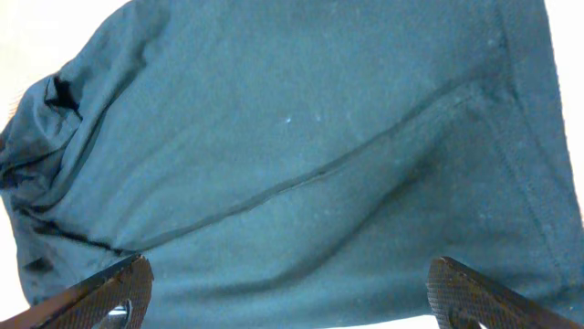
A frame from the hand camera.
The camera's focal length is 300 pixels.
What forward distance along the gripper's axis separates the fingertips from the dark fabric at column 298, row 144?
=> Estimated 0.147 metres.
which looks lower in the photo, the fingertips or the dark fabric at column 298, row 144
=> In the photo, the fingertips appear lower than the dark fabric at column 298, row 144.
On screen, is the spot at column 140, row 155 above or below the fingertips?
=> In the picture, the spot at column 140, row 155 is above the fingertips.
